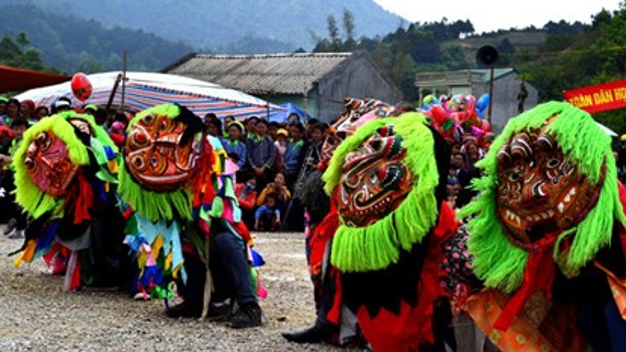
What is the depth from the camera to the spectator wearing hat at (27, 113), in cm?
1322.7
